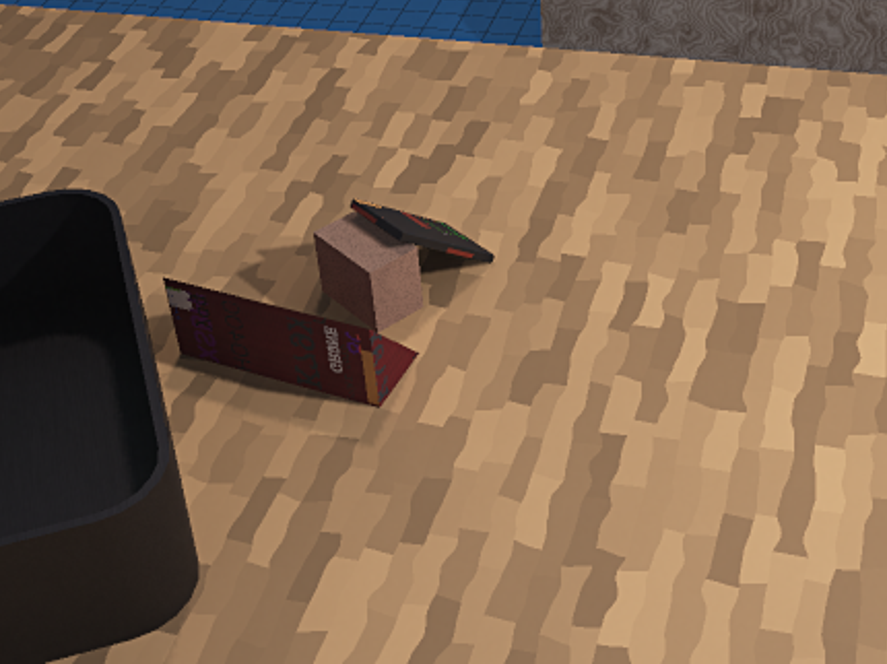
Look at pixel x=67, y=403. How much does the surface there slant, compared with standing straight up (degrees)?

90°

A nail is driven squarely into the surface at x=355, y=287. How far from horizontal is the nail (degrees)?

0°

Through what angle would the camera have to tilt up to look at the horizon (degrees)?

40°

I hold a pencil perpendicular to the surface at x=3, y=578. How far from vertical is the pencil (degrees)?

90°

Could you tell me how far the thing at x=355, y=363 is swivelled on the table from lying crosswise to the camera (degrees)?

25°

